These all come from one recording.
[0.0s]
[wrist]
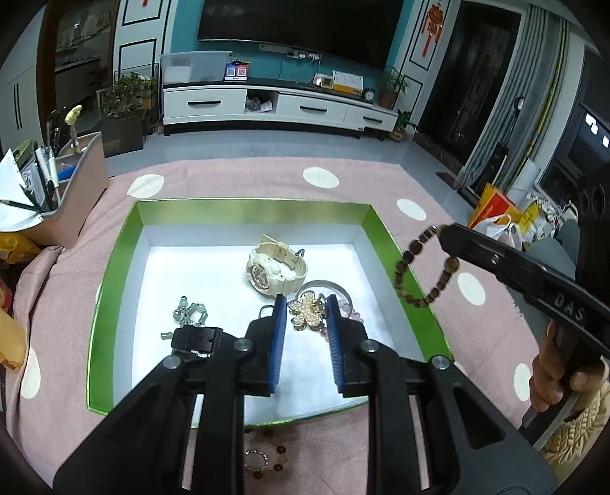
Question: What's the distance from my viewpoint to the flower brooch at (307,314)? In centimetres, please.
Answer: The flower brooch at (307,314) sits about 19.7 cm away.

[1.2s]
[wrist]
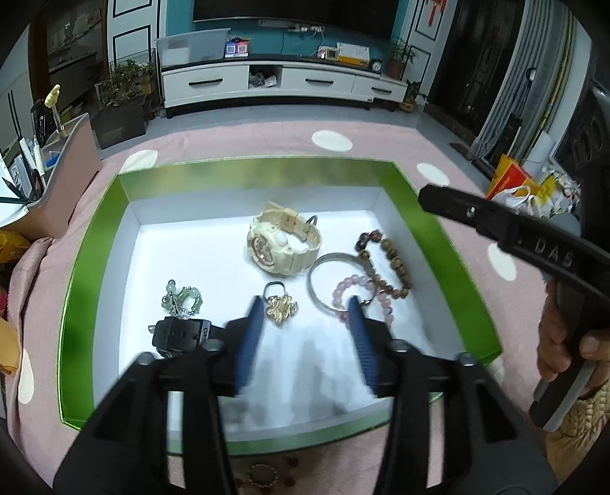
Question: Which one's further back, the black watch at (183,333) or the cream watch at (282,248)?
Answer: The cream watch is the farther one.

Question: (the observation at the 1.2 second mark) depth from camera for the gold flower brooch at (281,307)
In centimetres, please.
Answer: About 18.0 cm.

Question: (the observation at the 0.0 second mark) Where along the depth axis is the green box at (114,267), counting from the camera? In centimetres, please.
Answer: 15.0 cm or so.

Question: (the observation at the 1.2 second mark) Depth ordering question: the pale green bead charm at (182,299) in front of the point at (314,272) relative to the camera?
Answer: Yes.

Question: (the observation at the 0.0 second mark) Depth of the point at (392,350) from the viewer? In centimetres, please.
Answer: Approximately 7.4 cm.

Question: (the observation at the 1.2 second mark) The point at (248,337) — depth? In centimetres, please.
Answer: Maybe 8.6 cm.

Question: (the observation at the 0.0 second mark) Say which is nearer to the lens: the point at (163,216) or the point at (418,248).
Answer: Closer: the point at (418,248)

